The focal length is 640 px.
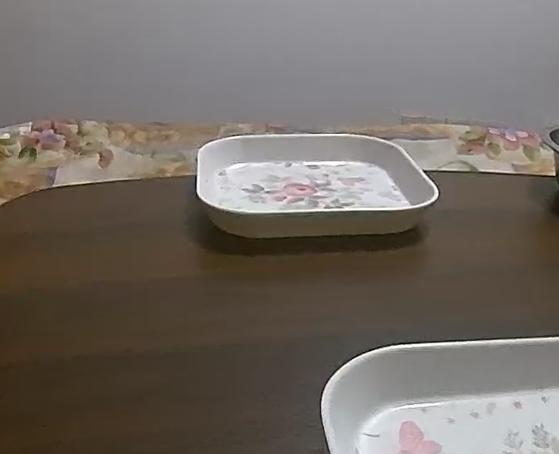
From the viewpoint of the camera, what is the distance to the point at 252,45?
2.169m

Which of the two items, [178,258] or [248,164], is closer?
[178,258]

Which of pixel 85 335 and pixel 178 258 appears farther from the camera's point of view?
pixel 178 258

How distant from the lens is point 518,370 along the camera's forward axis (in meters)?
0.229

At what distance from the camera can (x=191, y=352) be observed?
0.273 meters

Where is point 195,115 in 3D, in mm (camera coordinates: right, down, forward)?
(-304, -405, 2255)

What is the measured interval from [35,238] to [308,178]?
0.195 meters

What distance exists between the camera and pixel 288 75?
7.325ft

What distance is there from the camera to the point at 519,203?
17.50 inches

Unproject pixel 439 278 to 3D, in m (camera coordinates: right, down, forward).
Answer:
(0.086, 0.027, 0.336)

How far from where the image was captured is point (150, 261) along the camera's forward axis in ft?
1.153

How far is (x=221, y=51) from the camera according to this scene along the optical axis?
7.117ft

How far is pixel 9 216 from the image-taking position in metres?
0.421

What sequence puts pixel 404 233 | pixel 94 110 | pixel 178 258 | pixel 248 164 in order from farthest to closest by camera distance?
pixel 94 110 > pixel 248 164 > pixel 404 233 > pixel 178 258

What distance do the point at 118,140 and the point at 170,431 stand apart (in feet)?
4.170

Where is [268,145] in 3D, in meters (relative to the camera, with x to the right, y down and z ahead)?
(-0.010, -0.063, 0.493)

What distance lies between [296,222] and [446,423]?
0.180 m

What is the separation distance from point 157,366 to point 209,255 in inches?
4.12

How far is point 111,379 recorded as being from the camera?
0.256 metres

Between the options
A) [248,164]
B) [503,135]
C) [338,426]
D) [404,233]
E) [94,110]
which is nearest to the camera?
[338,426]

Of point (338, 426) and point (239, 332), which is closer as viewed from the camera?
point (338, 426)

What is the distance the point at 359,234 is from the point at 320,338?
11.4 centimetres

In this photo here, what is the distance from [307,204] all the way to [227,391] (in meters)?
0.192
